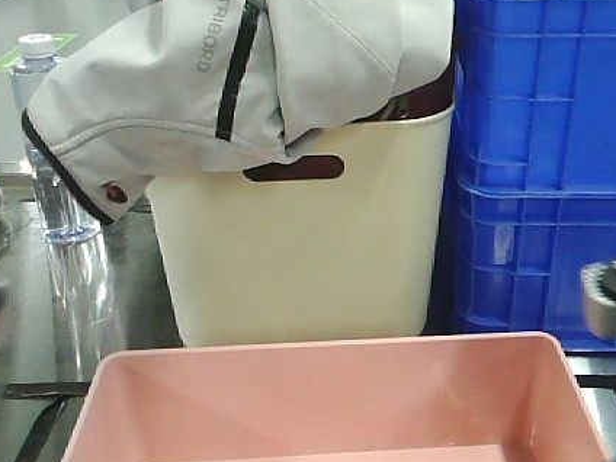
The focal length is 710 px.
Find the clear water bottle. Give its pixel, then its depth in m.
(76, 256), 0.806 m
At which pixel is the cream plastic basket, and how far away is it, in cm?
(356, 253), 58.6 cm
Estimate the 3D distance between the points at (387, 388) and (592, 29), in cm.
30.2
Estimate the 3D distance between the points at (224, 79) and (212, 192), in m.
0.145
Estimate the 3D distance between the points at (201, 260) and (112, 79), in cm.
19.3
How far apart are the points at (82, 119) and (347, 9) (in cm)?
17.6
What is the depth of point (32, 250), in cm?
81.7
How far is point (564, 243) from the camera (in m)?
0.602
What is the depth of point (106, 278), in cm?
76.3
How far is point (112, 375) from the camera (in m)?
0.498
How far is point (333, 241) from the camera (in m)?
0.580
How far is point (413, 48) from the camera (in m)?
0.461
